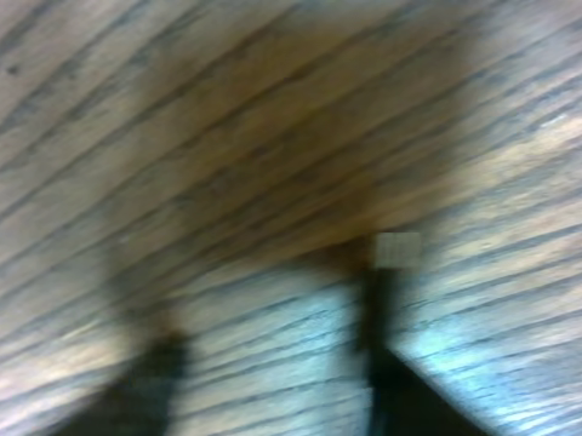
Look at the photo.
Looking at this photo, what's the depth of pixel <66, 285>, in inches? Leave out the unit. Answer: 3.7
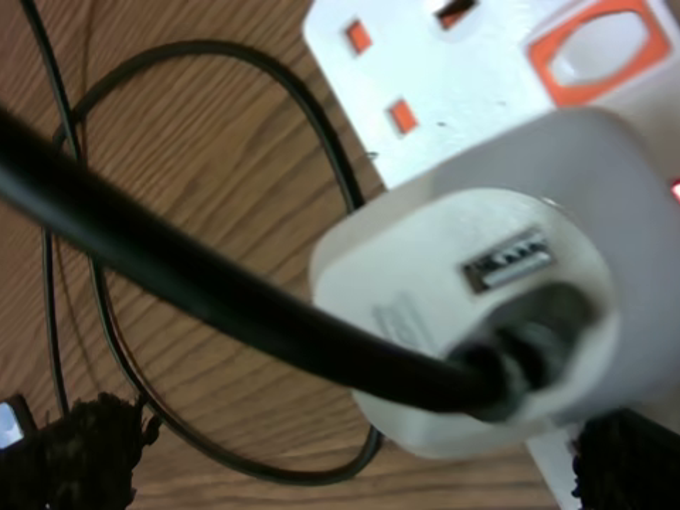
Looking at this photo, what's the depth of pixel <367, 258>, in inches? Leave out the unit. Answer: 3.2
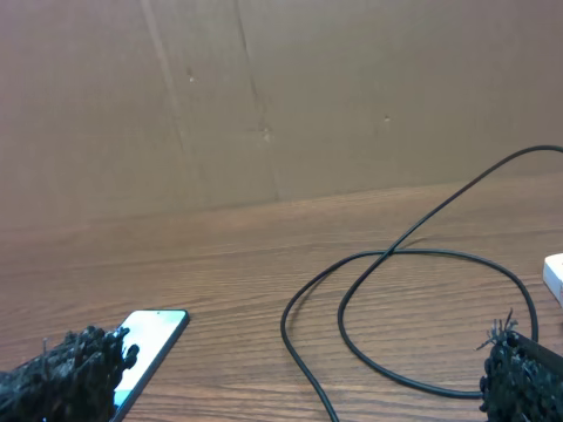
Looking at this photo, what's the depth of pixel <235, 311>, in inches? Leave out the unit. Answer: 16.7
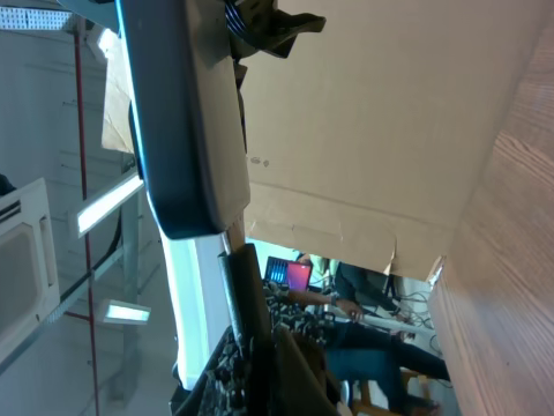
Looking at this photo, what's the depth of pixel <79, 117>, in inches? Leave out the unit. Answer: 131.1
